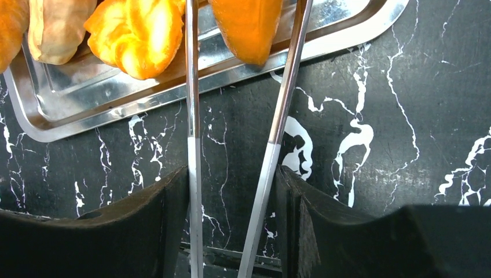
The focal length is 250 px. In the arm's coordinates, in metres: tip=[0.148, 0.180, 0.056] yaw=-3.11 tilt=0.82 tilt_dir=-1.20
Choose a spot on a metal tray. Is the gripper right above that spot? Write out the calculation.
Metal tray: at (77, 95)
Going straight down, the gripper lands at: (254, 157)
Offset right in the image ≈ -0.171 m
Offset up in the image ≈ 0.049 m
Image right, in the arm's axes = (cos(yaw), sin(yaw)) = (cos(-3.11), sin(-3.11)) = (-1.000, -0.032)
Image up, in the arm's axes = (-sin(yaw), cos(yaw)) = (0.032, -1.000)
Move = offset right * image right + offset up * image up = -0.171 * (-1.000, -0.032) + 0.049 * (0.032, -1.000) = (0.173, -0.044) m
Goal = tip + move = (0.148, 0.180) + (0.173, -0.044) = (0.321, 0.136) m
Distance to move = sqrt(0.173^2 + (-0.044)^2) = 0.179 m
Lined up (within 0.02 m)? 0.179 >= 0.02, so no
